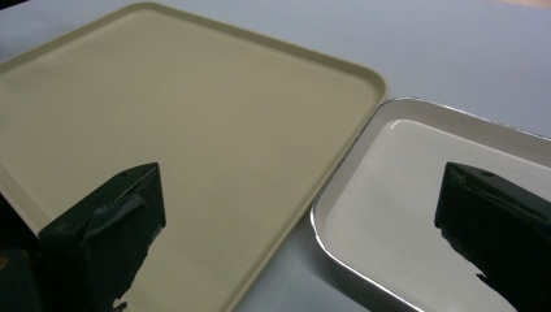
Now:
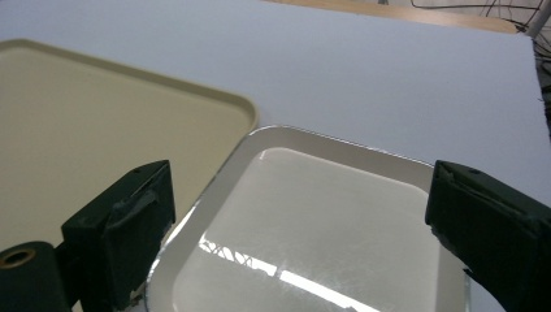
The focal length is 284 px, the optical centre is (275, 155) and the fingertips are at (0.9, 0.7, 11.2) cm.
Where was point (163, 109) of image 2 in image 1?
[287, 77]
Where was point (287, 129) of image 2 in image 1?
[419, 102]
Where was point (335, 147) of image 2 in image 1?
[471, 124]
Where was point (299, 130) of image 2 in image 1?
[432, 104]
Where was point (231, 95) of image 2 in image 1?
[358, 67]
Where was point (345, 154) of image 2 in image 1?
[480, 132]
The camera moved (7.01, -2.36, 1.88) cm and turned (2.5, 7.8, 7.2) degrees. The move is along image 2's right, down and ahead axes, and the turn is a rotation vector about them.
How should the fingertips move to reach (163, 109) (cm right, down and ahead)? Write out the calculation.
Same point in image 1: (287, 77)
Lens distortion: small
Without the rotation = (287, 77) rotated by (-2.5, -7.8, -7.2) degrees = (239, 91)
Parallax in x = 239 − 163 = 76 px
Pixels from centre = 239 − 275 = -36 px
Depth = (focal length × move right − pixels from centre × move ahead) ÷ parallax = (284 × 7.01 − (-36) × 1.88) ÷ 76 = (1990.84 − (-67.68)) ÷ 76 = 2058.52 ÷ 76 = 27.1 cm
Right of the camera = (x − centre x) × depth ÷ focal length = (163 − 275) × 27.1 ÷ 284 = -10.7 cm
Down from the camera = (y − centre y) × depth ÷ focal length = (109 − 155) × 27.1 ÷ 284 = -4.4 cm
Offset = (right, down, depth) − fingertips = (-10.7, -4.4, 27.1) − (0.9, 0.7, 11.2) = (-11.6, -5.1, 15.9) cm
Is that point where the fingertips would close? no
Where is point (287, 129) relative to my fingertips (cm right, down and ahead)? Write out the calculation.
Same point in image 1: (419, 102)
Lens distortion: small
Without the rotation = (419, 102) rotated by (-2.5, -7.8, -7.2) degrees = (366, 103)
Parallax in x = 366 − 287 = 79 px
Pixels from centre = 366 − 275 = 91 px
Depth = (focal length × move right − pixels from centre × move ahead) ÷ parallax = (284 × 7.01 − 91 × 1.88) ÷ 79 = (1990.84 − 171.08) ÷ 79 = 1819.76 ÷ 79 = 23.0 cm
Right of the camera = (x − centre x) × depth ÷ focal length = (287 − 275) × 23.0 ÷ 284 = 1.0 cm
Down from the camera = (y − centre y) × depth ÷ focal length = (129 − 155) × 23.0 ÷ 284 = -2.1 cm
Offset = (right, down, depth) − fingertips = (1.0, -2.1, 23.0) − (0.9, 0.7, 11.2) = (0.1, -2.8, 11.8) cm
Is that point where the fingertips would close? no
